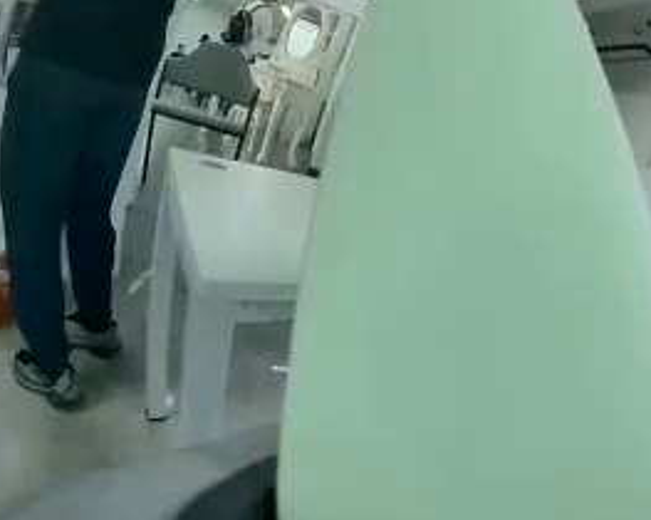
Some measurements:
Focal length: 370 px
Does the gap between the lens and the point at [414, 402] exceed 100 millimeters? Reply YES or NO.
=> NO
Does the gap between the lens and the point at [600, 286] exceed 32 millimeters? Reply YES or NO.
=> YES
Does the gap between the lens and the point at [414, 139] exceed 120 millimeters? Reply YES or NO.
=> NO
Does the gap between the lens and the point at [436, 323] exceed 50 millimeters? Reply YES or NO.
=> YES
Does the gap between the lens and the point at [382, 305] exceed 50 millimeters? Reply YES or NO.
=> YES
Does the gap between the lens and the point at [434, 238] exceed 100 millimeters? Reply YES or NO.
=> NO
